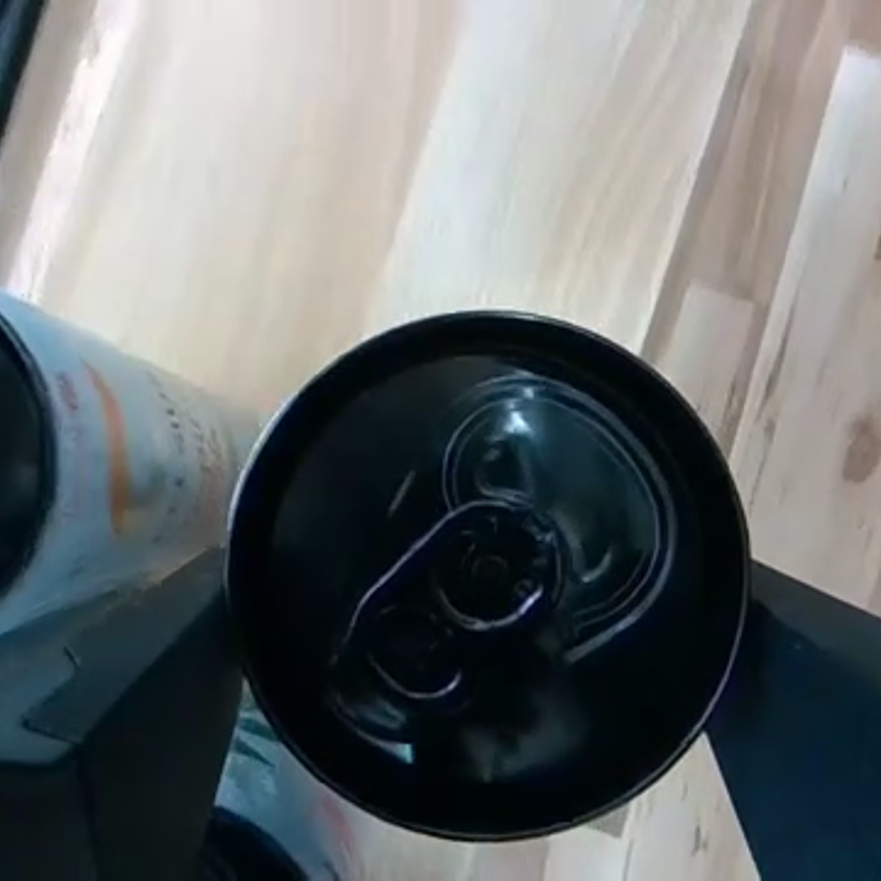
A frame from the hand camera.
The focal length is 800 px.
Depth estimate for the can at pixel <488, 571>, please.
A) 18.4 centimetres
B) 9.4 centimetres
Answer: B
If the end effector should aim straight at the can at pixel <488, 571>, what in-plane move is needed?
Answer: Right by 0.3 centimetres, up by 0.9 centimetres
